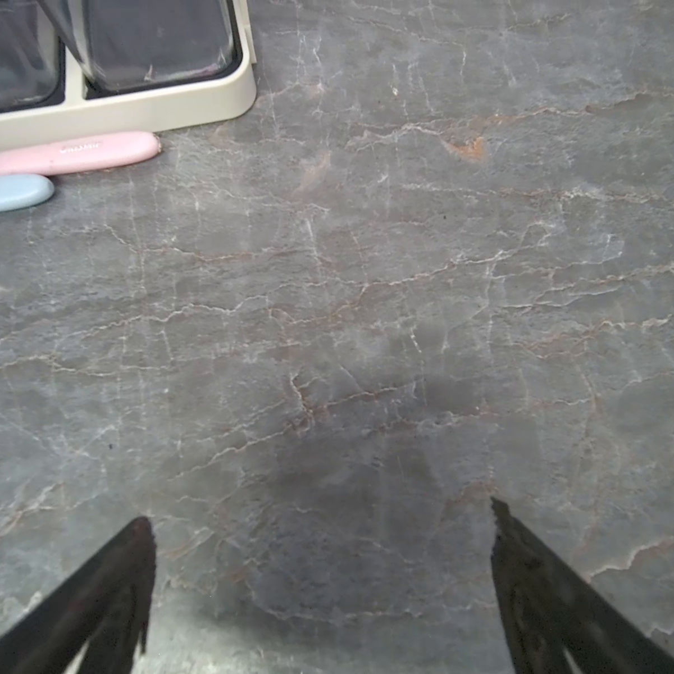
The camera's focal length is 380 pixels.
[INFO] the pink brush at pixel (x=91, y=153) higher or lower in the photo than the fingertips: higher
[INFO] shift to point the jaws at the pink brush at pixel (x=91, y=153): left: 10.5cm / up: 7.8cm
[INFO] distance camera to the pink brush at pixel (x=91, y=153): 17.0cm
